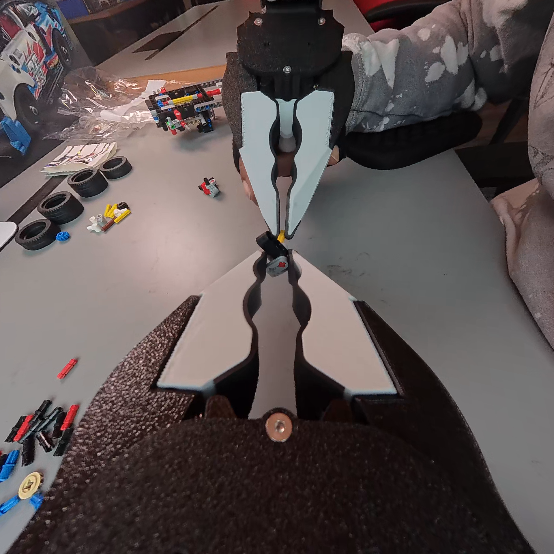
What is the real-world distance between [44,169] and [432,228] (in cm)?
57.9

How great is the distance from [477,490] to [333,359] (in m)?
0.038

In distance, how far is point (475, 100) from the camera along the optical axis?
28.9 centimetres

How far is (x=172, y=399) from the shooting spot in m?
0.061

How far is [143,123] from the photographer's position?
17.09 inches

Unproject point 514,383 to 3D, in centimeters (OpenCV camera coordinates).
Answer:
(15.1, 6.8, 14.8)

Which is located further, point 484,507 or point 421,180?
point 421,180

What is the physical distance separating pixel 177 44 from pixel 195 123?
22.09 inches

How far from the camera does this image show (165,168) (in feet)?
1.182

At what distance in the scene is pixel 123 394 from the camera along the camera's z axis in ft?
0.202

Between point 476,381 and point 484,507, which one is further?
point 476,381

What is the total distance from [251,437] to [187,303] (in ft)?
0.190

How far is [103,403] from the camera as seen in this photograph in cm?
5.9

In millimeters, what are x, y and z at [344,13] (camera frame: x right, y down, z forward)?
(194, -758, 669)

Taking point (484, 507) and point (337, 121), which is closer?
point (484, 507)

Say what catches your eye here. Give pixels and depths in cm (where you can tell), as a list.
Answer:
- sticker sheet (81, 153): 41.0 cm
- yellow axle (281, 236)
- part-built chassis (183, 108): 36.6 cm

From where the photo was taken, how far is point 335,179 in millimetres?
293

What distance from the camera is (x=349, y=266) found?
21.5cm
